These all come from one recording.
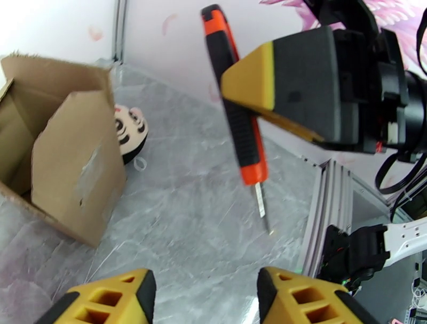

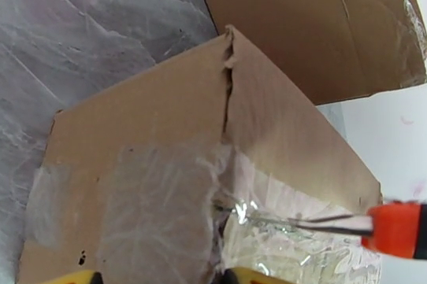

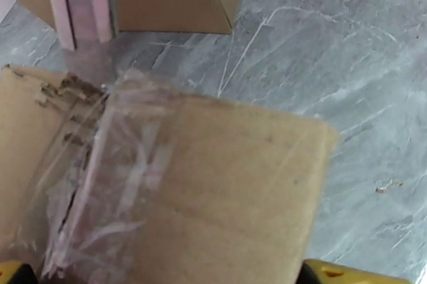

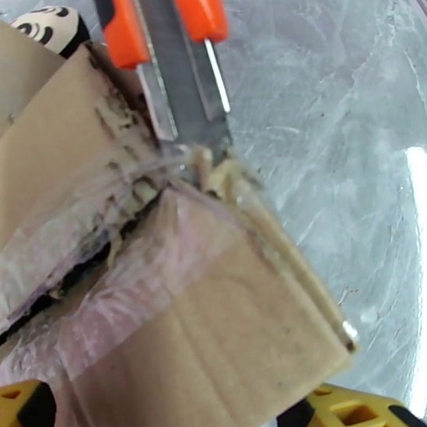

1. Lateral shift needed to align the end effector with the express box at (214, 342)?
0.007 meters right
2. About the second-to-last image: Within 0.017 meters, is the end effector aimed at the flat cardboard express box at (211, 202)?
no
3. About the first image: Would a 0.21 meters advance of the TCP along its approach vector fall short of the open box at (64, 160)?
no
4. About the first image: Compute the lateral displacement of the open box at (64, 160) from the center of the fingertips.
0.123 meters left
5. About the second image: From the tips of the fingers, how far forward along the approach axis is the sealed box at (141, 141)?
0.060 meters
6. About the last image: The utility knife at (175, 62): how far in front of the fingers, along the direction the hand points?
0.020 meters
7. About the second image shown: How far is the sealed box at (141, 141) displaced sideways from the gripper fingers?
0.012 meters left
